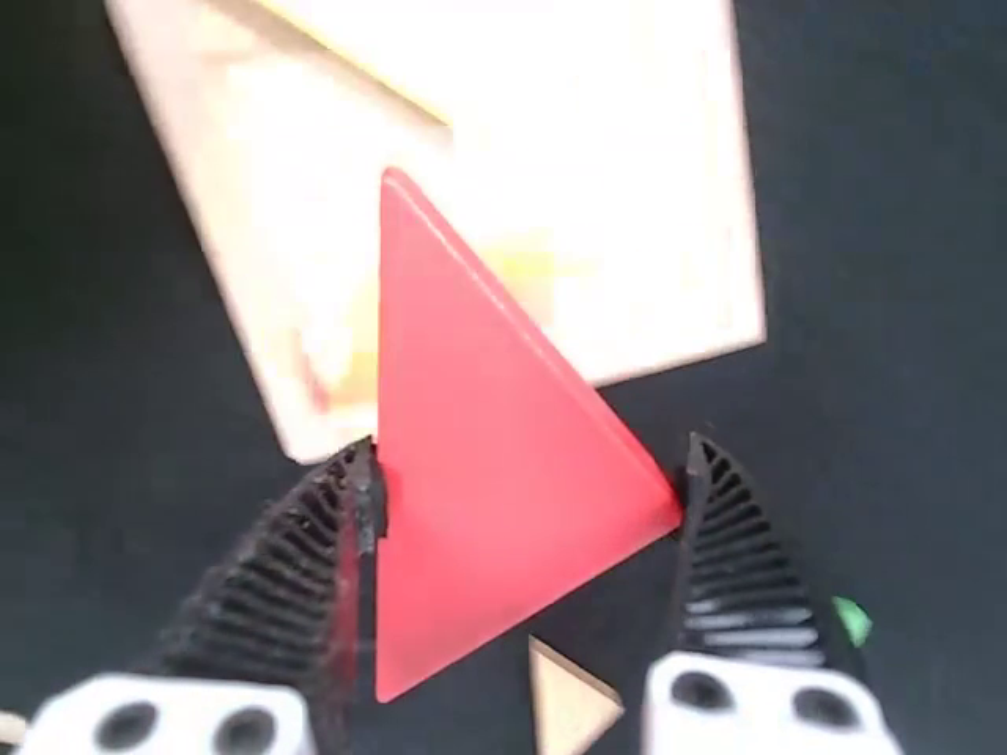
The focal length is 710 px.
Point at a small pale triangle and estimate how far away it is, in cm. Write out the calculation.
Position in the image: (567, 711)
Edge pixels: (533, 697), (616, 691)
Span in pixels = √((616 − 533)² + (697 − 691)²) = 83 px
True span ≈ 2.5 cm
Distance = focal length × true span / span in pixels = 710 × 2.5 / 83 = 21.4 cm
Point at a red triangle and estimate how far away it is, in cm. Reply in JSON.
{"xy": [488, 456], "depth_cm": 12.5}
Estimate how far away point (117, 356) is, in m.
0.166
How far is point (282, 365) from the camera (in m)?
0.169
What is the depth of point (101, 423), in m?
0.171
